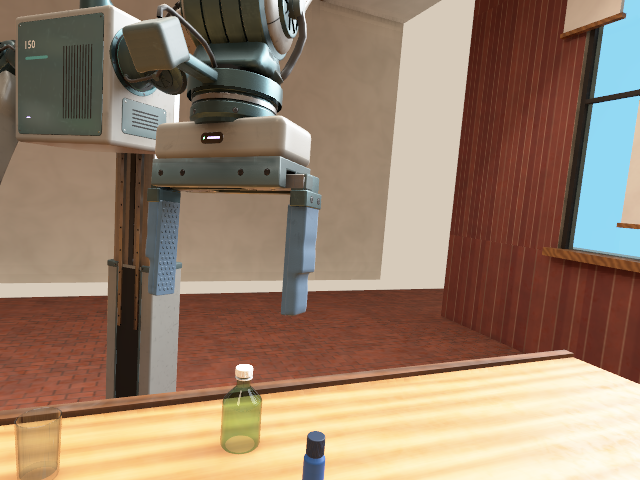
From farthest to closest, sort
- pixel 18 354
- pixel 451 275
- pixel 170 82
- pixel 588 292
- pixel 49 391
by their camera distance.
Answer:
pixel 451 275, pixel 588 292, pixel 18 354, pixel 49 391, pixel 170 82

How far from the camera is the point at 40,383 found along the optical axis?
7.478 feet

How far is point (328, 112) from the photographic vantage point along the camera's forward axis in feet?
17.718

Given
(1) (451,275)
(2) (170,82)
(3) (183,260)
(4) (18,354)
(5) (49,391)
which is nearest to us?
(2) (170,82)

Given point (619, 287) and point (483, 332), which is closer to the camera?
point (619, 287)

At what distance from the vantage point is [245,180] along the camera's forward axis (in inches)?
10.99

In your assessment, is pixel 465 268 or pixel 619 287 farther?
pixel 465 268

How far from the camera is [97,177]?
14.698ft

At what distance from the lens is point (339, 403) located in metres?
0.844

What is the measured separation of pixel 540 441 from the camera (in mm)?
760

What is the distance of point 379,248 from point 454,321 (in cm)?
202.5

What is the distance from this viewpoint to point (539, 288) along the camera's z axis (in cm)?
324.4

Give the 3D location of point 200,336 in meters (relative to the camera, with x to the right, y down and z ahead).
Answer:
(-0.915, 0.739, 3.182)

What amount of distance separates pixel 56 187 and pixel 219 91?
16.054 ft

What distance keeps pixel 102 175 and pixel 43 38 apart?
4037 millimetres

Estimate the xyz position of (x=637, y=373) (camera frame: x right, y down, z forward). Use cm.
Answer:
(197.8, 83.2, 258.9)

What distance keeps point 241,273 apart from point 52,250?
2.046 m

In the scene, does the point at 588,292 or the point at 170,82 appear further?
the point at 588,292

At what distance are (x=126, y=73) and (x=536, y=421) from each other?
1.076 metres

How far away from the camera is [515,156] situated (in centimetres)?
349.1

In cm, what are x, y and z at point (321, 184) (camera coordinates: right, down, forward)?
(2.0, -73.3, 548.9)

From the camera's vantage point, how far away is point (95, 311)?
141.38 inches
